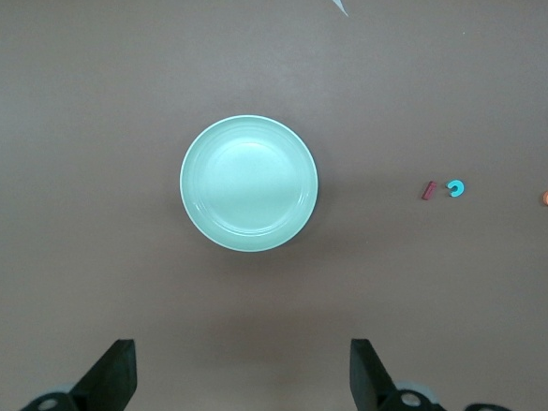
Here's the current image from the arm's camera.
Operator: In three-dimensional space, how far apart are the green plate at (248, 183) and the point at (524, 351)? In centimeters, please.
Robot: 52.5cm
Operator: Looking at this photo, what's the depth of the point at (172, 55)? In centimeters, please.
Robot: 50.9cm
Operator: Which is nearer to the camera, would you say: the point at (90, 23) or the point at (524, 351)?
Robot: the point at (90, 23)
